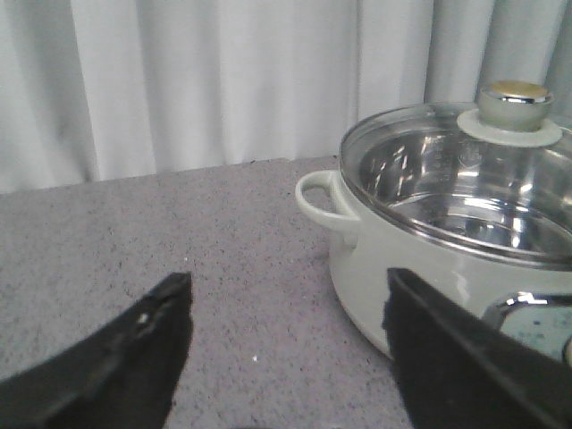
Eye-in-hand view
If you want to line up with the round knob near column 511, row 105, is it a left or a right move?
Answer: right
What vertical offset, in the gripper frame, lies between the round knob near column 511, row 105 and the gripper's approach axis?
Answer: up 1.0 inches
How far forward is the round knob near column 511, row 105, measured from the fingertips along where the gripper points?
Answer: ~8.0 inches
